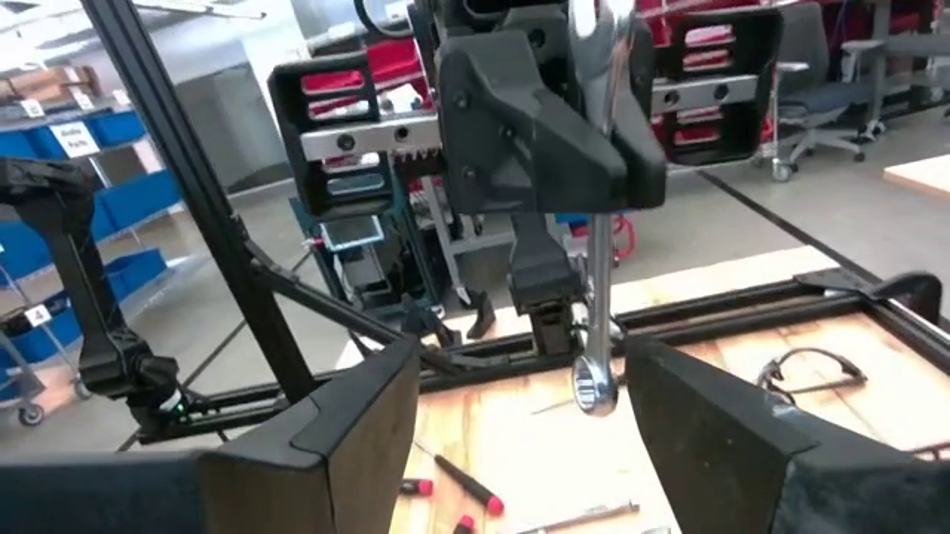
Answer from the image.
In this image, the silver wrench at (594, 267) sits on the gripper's right.
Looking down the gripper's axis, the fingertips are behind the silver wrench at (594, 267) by 2.9 centimeters.
